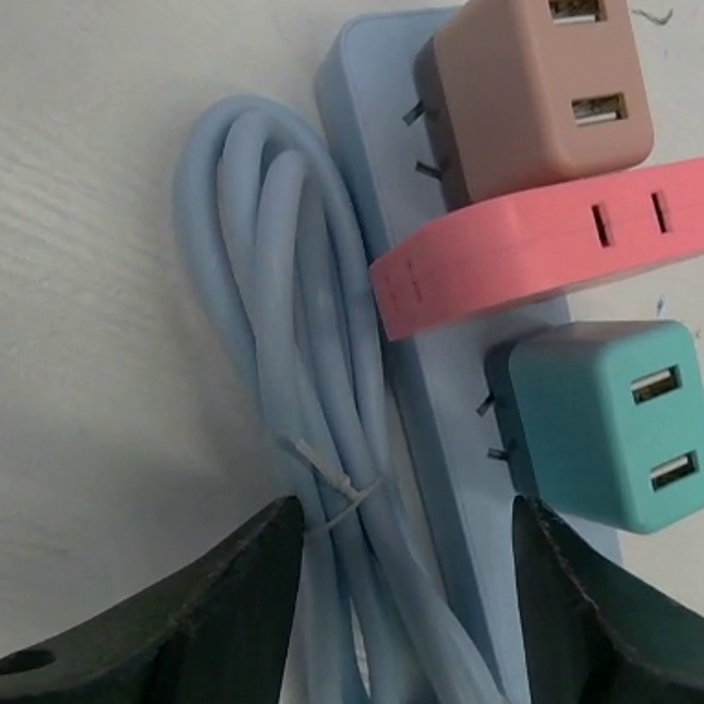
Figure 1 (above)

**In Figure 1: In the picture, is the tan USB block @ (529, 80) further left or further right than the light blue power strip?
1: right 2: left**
1

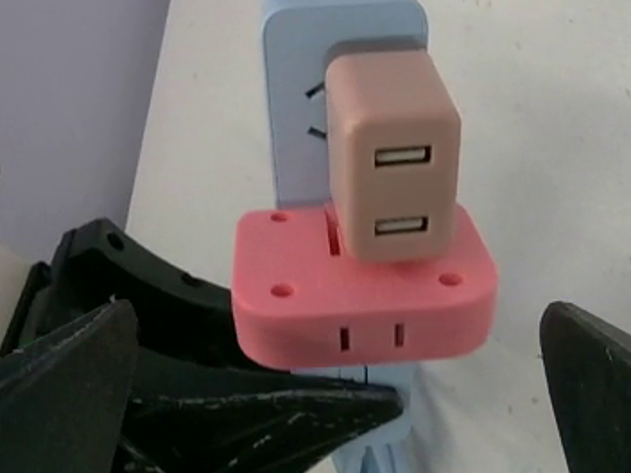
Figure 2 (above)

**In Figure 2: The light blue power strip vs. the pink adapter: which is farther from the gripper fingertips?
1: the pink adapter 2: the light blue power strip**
2

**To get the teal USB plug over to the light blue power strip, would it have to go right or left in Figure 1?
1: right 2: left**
2

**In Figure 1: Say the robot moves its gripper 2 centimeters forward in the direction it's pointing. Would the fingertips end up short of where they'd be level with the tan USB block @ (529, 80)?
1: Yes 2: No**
1

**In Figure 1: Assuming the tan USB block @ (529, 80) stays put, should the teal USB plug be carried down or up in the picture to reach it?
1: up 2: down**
1

